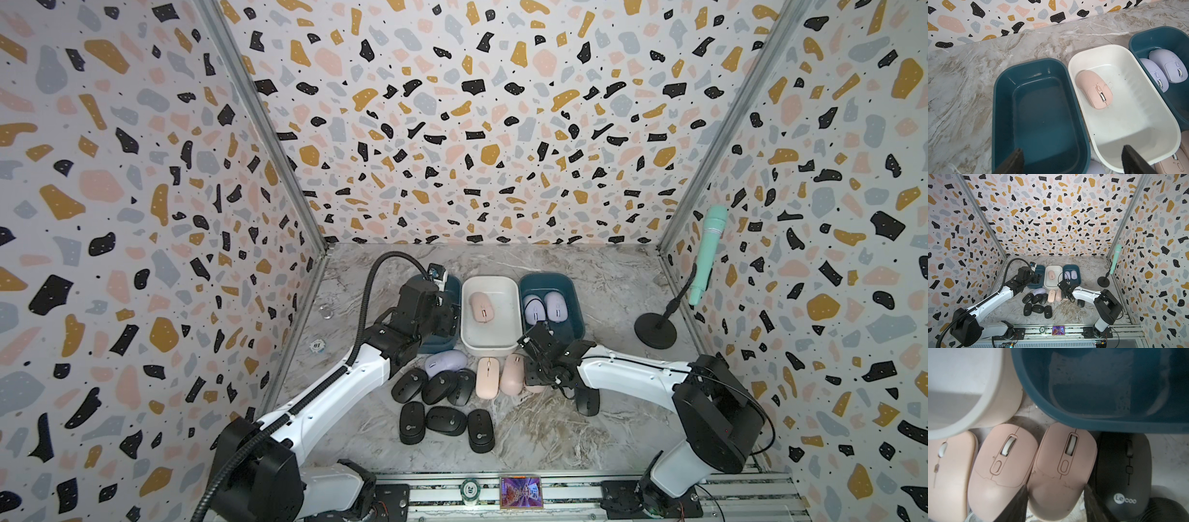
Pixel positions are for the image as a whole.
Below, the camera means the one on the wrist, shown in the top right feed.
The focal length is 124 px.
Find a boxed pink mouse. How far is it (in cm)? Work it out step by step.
Pixel: (1094, 89)
Edge pixels: (1081, 71), (1107, 106)
Apparent span = sqrt((1107 - 1081)^2 + (106 - 71)^2) = 44 px
Physical span: about 10.6 cm
Distance from the camera = focal length * physical span / apparent span = 124 * 10.6 / 44 = 29.9 cm
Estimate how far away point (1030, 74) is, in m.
0.32
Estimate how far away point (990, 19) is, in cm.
39.7
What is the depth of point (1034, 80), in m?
0.33
